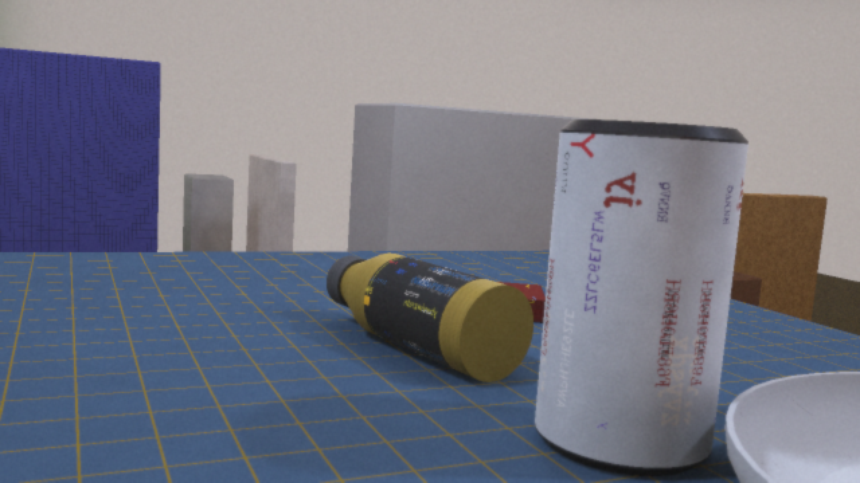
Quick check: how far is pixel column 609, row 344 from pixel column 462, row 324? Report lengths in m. 0.097 metres.
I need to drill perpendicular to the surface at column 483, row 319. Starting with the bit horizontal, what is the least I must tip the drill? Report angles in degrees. 0°.
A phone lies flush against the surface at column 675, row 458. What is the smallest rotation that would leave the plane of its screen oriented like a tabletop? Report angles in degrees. 90°.
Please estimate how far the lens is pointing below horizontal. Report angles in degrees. 8°.
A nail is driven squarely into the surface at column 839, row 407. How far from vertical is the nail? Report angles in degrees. 50°.
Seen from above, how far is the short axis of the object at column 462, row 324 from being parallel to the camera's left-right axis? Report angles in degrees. 38°.
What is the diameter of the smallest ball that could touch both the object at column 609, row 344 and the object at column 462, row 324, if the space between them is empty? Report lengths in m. 0.047 metres.
